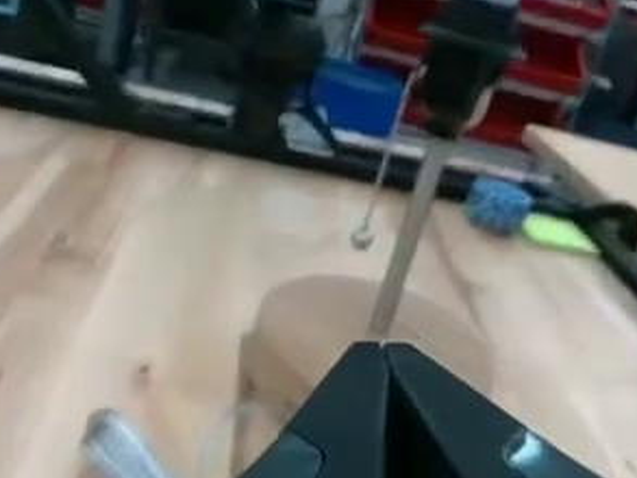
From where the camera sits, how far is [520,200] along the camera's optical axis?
701 millimetres

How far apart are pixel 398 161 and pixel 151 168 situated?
11.07 inches

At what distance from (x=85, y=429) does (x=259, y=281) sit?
208 mm

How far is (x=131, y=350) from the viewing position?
0.39 m

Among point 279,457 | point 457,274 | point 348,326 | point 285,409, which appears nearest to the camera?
point 279,457

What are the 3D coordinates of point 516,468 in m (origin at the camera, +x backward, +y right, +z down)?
(-0.066, 0.019, 0.022)

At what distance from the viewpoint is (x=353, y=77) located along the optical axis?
286.4 cm

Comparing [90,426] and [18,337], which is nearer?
[90,426]

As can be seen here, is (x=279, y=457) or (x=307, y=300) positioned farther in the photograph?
(x=307, y=300)

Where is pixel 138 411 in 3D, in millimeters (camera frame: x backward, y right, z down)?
(-344, -89, 85)

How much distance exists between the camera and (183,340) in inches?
16.08

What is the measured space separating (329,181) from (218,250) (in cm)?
22.1

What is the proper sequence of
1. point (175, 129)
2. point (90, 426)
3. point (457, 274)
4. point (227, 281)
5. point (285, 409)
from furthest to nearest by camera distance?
point (175, 129) → point (457, 274) → point (227, 281) → point (285, 409) → point (90, 426)

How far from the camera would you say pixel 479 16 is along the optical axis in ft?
1.06

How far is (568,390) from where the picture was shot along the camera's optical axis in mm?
464

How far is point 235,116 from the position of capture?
71.8cm

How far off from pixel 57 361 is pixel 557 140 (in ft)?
3.07

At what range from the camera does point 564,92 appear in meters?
3.45

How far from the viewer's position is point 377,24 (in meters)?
3.32

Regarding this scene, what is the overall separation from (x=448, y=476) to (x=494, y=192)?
25.66 inches

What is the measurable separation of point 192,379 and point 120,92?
40.9cm

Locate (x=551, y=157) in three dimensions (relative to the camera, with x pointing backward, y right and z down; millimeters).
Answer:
(-1048, 347, -122)

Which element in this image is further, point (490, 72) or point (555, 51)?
point (555, 51)
